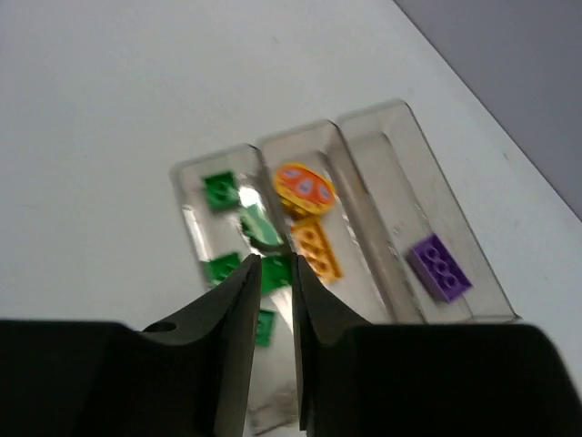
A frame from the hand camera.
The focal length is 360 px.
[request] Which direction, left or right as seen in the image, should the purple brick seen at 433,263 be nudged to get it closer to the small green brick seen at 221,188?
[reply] Left
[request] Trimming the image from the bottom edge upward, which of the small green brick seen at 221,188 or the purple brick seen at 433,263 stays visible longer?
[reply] The small green brick
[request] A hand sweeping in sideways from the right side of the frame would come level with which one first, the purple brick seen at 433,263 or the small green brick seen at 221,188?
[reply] The purple brick
